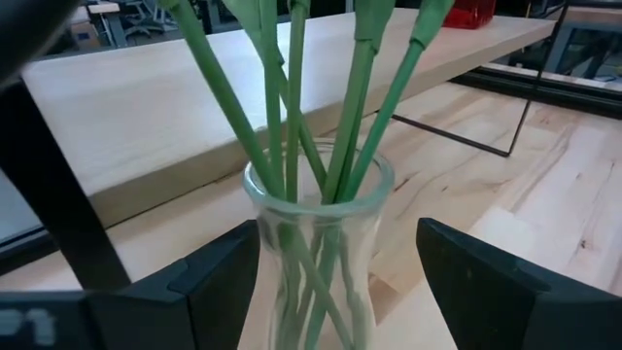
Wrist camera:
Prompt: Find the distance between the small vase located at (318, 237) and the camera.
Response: 3.6 inches

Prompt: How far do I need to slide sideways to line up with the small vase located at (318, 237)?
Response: left by 0.3 inches

